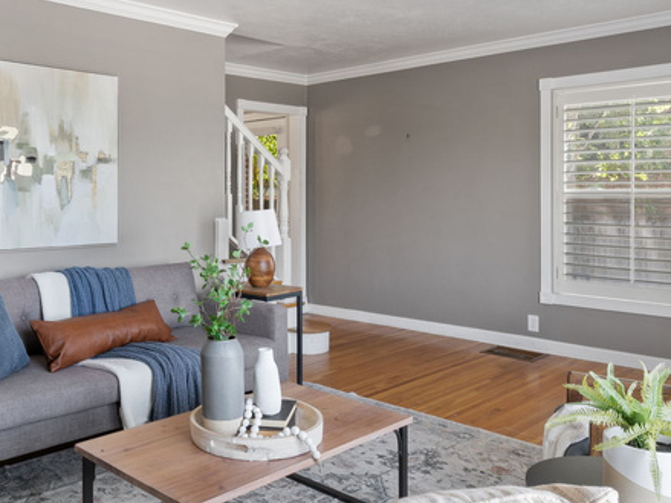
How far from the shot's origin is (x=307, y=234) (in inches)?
283

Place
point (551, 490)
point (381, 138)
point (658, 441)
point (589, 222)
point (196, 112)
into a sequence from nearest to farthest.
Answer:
point (551, 490)
point (658, 441)
point (196, 112)
point (589, 222)
point (381, 138)

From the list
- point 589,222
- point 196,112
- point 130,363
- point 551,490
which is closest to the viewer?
point 551,490

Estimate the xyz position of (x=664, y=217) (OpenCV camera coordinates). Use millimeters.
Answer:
(2213, -257, 5255)

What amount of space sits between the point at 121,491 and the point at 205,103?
274 cm

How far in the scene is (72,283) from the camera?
12.0ft

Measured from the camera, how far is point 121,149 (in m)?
4.22

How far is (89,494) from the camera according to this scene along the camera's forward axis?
2302 millimetres

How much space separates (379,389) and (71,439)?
2.25m

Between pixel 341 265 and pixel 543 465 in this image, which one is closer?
pixel 543 465

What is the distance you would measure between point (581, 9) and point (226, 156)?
258cm

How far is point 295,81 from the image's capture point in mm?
6914

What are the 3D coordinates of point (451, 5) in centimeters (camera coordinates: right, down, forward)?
(72, -160, 458)

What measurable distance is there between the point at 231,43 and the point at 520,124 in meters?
2.39

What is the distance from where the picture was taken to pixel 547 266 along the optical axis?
5775 millimetres

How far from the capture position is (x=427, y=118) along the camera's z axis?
6290 millimetres

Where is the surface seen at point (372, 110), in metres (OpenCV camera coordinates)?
(0.30, -1.34, 6.64)

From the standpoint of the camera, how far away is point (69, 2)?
3833 millimetres

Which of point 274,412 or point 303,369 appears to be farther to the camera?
point 303,369

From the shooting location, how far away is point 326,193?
706 centimetres

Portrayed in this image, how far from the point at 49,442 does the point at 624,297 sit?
13.7 ft

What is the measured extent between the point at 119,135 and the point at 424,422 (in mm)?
2460

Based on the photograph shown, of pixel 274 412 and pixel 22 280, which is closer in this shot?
pixel 274 412
